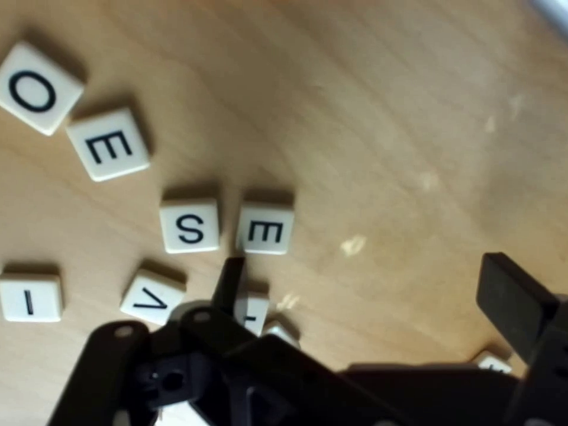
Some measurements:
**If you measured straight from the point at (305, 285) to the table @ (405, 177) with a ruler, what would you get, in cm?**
I'd say 5.5 centimeters.

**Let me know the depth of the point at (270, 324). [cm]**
It's about 17.2 centimeters away.

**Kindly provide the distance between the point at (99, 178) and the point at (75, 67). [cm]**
Just about 3.1 centimeters.

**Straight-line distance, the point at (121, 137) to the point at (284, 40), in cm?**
Estimated: 5.4 centimeters.

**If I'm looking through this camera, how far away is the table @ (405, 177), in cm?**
Looks like 15.0 centimeters.

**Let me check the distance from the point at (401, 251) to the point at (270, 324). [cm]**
About 5.9 centimeters.

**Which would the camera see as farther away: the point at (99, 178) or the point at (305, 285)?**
I'd go with the point at (305, 285).

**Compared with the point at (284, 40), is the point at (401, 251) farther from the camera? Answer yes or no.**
Yes

